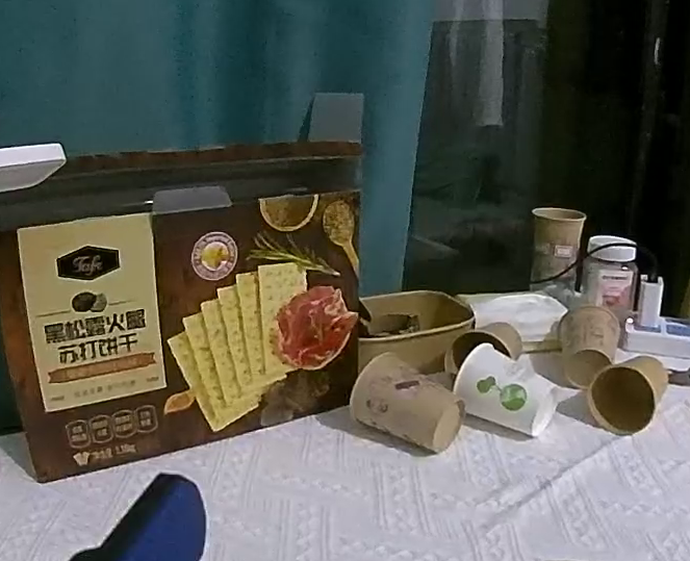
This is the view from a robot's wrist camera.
the spot at x=159, y=112 depth from viewpoint - 0.598m.
nearer the camera, the spot at x=228, y=451 or the spot at x=363, y=248 - The spot at x=228, y=451.
the spot at x=585, y=120 range from camera - 1.327m.
deeper object, the spot at x=239, y=350 vs the spot at x=446, y=299 - The spot at x=446, y=299.
the spot at x=227, y=323 depth value - 0.553m.
distance between the spot at x=228, y=451 and the spot at x=585, y=120 - 1.120m.
